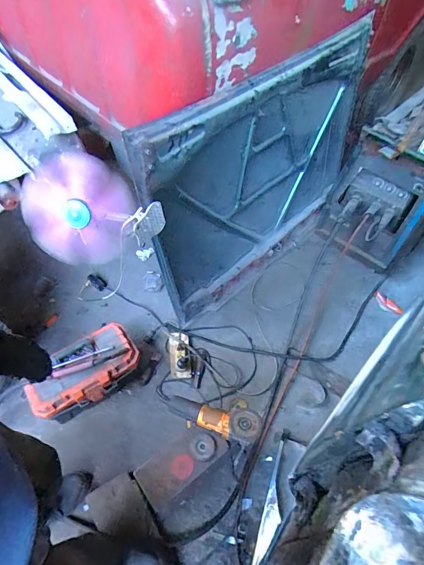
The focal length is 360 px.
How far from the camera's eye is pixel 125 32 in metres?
0.988

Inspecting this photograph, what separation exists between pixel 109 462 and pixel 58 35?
1509mm

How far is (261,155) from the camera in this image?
142.3 cm

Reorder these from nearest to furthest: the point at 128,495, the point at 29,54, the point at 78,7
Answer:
1. the point at 78,7
2. the point at 128,495
3. the point at 29,54

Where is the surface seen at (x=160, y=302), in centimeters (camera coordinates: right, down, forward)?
(-23.1, 8.9, 161.8)

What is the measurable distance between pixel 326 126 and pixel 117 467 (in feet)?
5.784

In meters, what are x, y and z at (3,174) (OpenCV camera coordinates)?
(-0.678, -0.350, 1.168)

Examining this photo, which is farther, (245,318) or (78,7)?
(245,318)

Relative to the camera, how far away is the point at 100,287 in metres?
1.679

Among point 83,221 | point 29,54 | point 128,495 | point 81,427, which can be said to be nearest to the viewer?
point 83,221

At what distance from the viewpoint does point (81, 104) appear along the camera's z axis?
139.8 cm

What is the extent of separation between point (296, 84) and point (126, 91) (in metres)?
0.587

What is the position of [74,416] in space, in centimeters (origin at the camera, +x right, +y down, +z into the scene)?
(-51.4, 50.4, 135.0)

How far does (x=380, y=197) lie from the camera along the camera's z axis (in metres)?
1.526

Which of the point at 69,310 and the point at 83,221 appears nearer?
the point at 83,221

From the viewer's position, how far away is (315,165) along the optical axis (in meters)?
1.840

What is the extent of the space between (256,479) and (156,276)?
92.1 centimetres

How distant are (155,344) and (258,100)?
1.018 meters

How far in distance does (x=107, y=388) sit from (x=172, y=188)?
2.414 ft

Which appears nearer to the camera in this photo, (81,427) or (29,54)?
(81,427)

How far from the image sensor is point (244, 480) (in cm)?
127.1

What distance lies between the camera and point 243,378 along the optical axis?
1.487 m

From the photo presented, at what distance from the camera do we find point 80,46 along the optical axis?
47.48 inches
